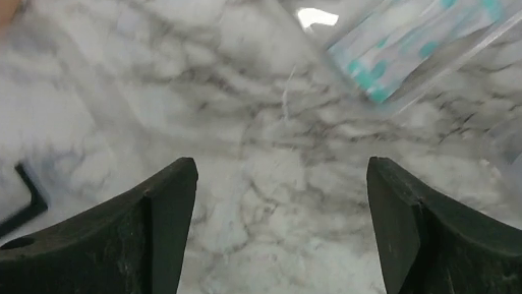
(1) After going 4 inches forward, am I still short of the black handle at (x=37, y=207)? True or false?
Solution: false
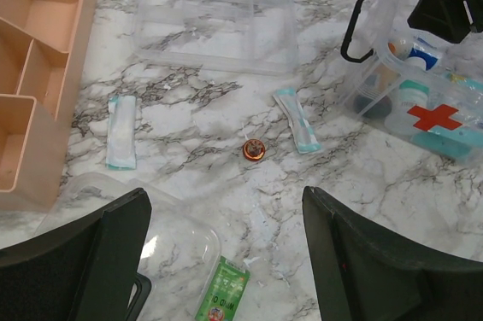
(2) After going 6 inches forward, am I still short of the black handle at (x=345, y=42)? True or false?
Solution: true
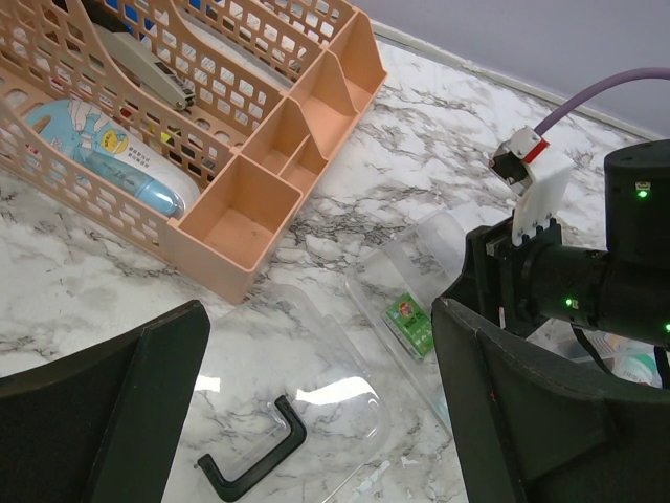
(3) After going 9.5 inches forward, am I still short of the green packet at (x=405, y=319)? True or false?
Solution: false
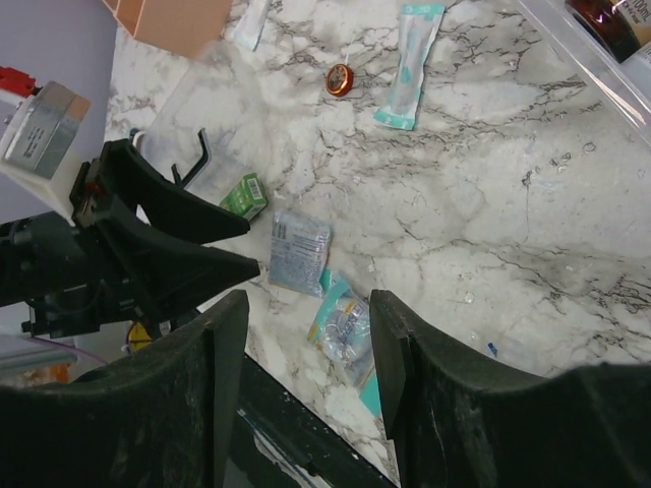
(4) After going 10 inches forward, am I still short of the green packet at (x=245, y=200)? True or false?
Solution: false
